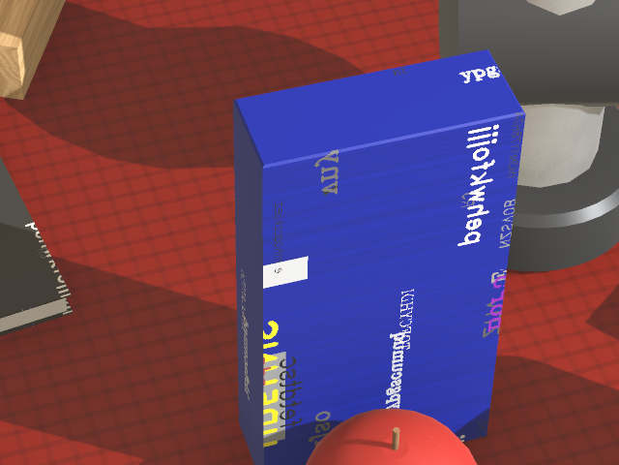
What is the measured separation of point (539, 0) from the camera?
79.5 centimetres

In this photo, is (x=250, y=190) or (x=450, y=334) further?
(x=450, y=334)

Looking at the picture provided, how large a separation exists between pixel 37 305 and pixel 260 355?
145 mm

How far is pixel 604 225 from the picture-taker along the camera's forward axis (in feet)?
2.84

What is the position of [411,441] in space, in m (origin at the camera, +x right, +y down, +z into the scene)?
(0.037, 0.076, 0.729)

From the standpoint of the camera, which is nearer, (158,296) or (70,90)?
(158,296)

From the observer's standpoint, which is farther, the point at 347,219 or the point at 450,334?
the point at 450,334

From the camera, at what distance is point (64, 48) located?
98.1 cm

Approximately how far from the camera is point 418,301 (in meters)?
0.74

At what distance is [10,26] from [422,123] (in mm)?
322

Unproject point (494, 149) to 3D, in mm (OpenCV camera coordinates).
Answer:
(65, -29, 694)

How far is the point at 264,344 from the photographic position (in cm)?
72.9

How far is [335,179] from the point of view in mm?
680

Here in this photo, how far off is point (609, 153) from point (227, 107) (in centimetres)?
18.8

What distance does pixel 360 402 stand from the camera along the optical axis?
30.34 inches

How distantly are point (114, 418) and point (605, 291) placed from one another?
0.730ft

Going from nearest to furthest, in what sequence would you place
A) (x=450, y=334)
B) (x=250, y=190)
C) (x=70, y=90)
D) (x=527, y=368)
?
(x=250, y=190)
(x=450, y=334)
(x=527, y=368)
(x=70, y=90)

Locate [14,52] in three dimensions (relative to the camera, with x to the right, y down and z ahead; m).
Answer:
(-0.139, -0.084, 0.934)

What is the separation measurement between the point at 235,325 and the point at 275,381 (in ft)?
0.36

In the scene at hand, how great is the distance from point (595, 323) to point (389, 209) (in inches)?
7.51

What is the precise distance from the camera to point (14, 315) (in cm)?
84.5

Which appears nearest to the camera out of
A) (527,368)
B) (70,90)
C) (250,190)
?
(250,190)

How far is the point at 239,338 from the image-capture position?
774 millimetres
